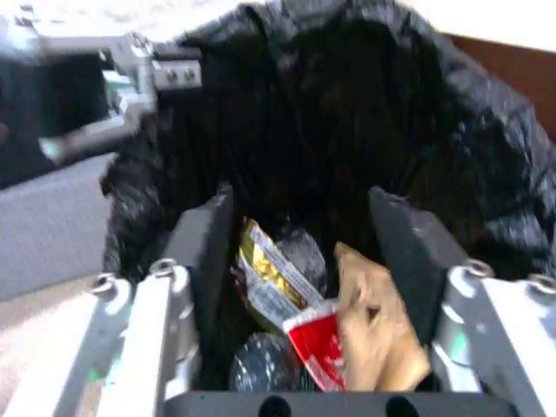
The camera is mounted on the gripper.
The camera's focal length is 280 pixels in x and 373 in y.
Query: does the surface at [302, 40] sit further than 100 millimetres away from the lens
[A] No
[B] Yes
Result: B
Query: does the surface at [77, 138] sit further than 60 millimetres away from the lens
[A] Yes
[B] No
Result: A
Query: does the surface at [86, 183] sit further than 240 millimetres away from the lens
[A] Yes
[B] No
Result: A
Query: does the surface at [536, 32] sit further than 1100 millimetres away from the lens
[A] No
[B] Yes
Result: A
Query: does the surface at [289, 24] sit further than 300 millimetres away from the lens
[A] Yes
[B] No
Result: B
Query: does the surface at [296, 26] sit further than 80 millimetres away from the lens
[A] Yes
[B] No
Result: A
